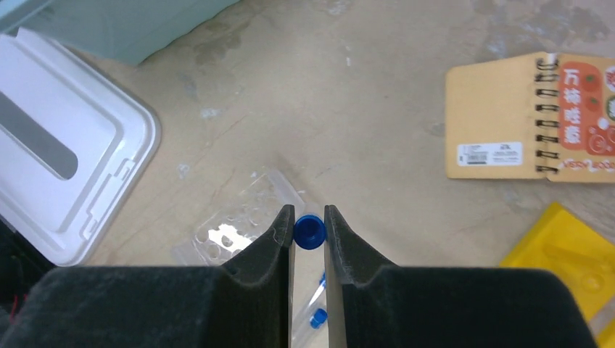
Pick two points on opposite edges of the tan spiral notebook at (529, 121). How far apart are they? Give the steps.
True size ≈ 10.5 cm
Edges: (529, 179), (530, 54)
Size in pixels = √((530 − 529)² + (179 − 54)²) = 125 px
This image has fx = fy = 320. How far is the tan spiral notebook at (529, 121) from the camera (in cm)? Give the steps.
Distance from the camera = focal length × true size ÷ size in pixels = 320 × 10.5 ÷ 125 = 26.9 cm
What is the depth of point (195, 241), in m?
0.344
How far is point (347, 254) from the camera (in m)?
0.087
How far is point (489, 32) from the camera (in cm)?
29.2
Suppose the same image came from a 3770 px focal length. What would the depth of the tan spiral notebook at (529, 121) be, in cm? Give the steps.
Distance from the camera = focal length × true size ÷ size in pixels = 3770 × 10.5 ÷ 125 = 316.7 cm
